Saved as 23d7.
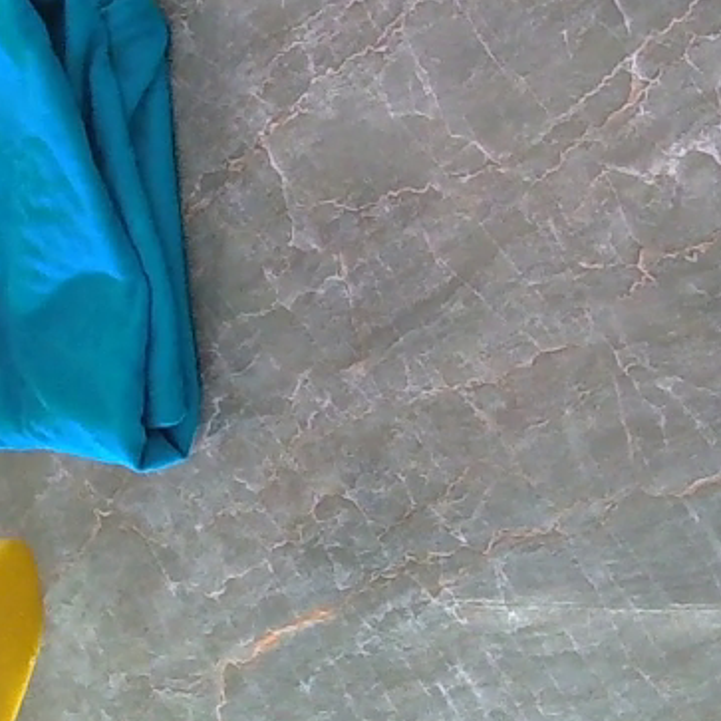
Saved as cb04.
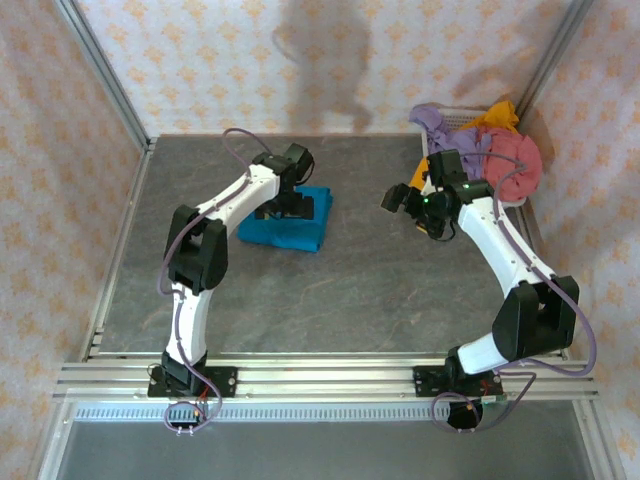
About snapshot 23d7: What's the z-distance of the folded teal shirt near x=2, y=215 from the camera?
Looks like 30.9 centimetres.
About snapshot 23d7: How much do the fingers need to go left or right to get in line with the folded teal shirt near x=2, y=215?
I'd say 17.0 centimetres to the left.
